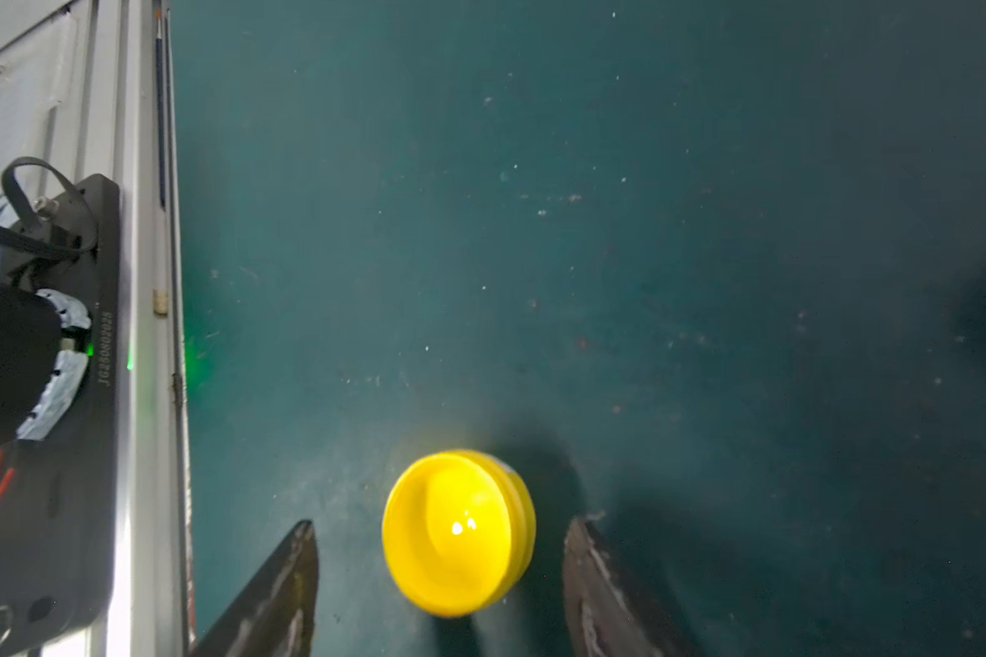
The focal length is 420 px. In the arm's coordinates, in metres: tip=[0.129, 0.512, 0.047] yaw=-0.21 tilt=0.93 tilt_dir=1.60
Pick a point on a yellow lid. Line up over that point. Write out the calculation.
Yellow lid: at (458, 537)
Spot straight below the gripper: (435, 545)
Error right in the picture ≈ 0.005 m
Error up in the picture ≈ 0.001 m
Picture right, in the arm's axes = (cos(yaw), sin(yaw)) = (cos(-0.21), sin(-0.21)) = (0.978, -0.208)
Picture up, in the arm's axes = (-sin(yaw), cos(yaw)) = (0.208, 0.978)
Move = error right × picture right + error up × picture up = 0.005 × (0.978, -0.208) + 0.001 × (0.208, 0.978) = (0.005, 0.000) m
Target = tip + move = (0.129, 0.512) + (0.005, 0.000) = (0.134, 0.512) m
Length of the move = √(0.005² + 0.000²) = 0.005 m
Lined up before the move (within 0.02 m)? 0.005 < 0.02, so yes
